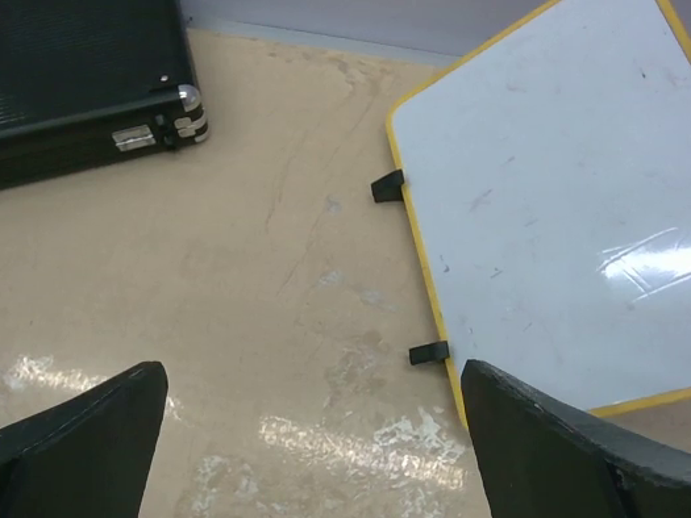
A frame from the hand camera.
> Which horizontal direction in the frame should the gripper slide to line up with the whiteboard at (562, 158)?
right
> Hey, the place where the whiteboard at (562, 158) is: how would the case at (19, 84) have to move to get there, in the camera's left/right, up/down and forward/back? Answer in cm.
42.6 cm to the right; 8.7 cm down; 7.8 cm back
